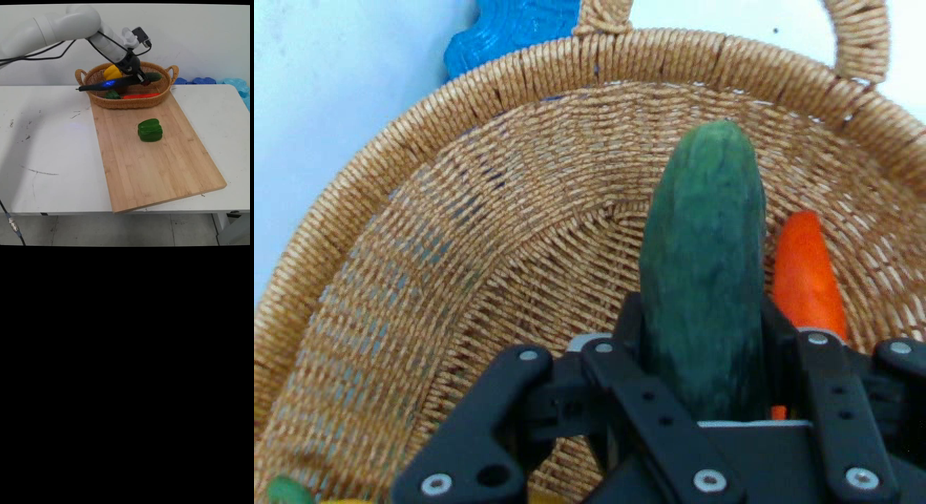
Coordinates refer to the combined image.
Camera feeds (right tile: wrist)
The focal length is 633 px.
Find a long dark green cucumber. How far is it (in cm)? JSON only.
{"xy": [705, 284], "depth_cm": 15.5}
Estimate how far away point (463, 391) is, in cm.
29.1
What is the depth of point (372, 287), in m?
0.276
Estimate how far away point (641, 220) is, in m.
0.302
